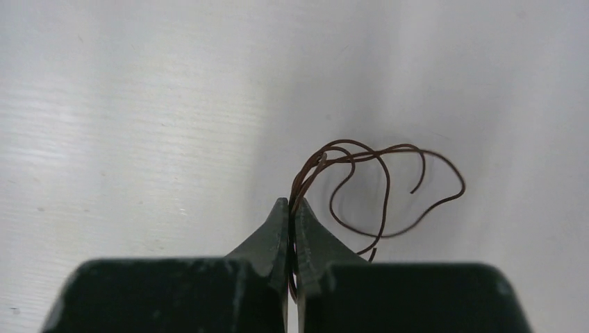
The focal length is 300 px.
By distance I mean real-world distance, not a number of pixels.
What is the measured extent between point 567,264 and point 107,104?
31.3cm

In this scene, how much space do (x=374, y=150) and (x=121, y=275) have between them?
0.166 meters

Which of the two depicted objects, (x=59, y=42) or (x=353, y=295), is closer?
(x=353, y=295)

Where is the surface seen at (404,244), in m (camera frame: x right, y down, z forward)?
(0.072, 0.050, 0.196)

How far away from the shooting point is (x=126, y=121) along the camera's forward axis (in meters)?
0.179

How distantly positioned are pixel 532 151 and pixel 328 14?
0.149m

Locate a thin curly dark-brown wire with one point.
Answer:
[378,182]

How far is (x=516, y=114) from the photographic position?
17.7 centimetres

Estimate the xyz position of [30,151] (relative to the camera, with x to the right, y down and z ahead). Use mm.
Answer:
(-164, -11, 184)

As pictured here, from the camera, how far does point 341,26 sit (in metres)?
0.167

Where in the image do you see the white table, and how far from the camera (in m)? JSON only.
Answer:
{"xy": [126, 104], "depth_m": 0.177}

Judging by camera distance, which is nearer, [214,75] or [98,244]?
[214,75]

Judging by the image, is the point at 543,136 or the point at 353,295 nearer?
the point at 353,295

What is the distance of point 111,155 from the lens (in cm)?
18.4

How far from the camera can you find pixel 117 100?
0.580ft

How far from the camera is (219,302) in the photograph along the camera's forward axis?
0.031 m

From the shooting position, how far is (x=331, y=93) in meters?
0.175

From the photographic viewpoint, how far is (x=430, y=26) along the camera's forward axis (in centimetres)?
16.7

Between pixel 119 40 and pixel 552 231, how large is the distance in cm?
29.3
